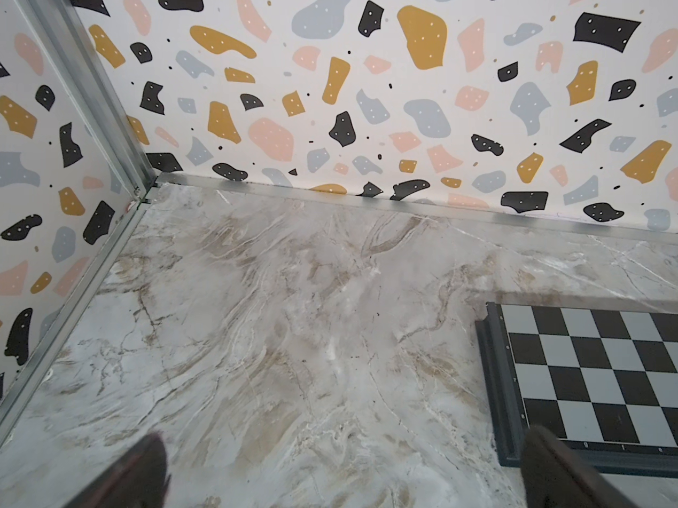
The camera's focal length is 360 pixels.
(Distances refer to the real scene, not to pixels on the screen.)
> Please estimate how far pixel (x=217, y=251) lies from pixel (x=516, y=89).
36.1 cm
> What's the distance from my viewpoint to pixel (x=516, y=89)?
35.8 cm
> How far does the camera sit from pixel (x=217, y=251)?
41.8 cm
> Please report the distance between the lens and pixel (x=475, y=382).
33.4 cm
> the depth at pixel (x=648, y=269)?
40.4 cm
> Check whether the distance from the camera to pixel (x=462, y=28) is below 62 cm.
yes
